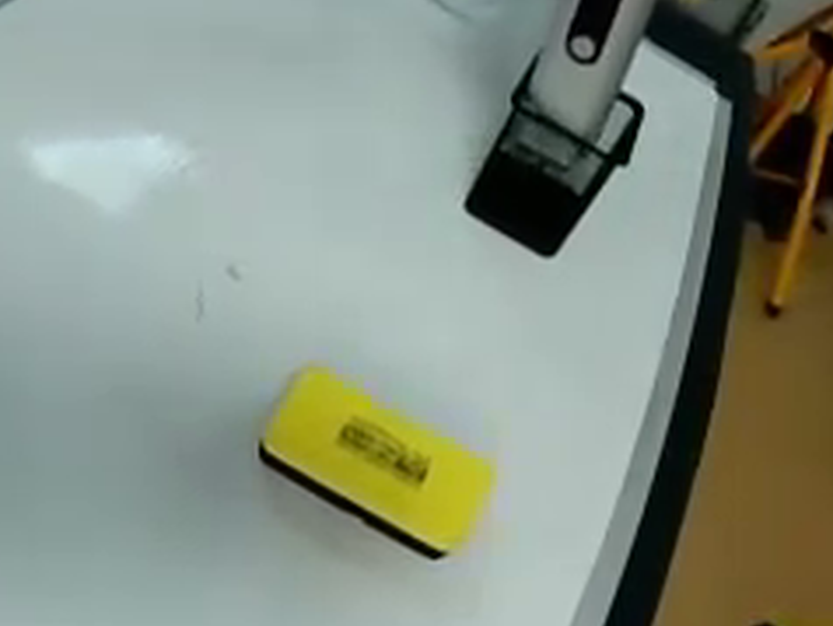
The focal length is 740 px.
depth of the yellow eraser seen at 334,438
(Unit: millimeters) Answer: 349 millimeters
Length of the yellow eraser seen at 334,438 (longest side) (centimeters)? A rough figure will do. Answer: 11 centimeters
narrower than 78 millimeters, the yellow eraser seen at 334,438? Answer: yes
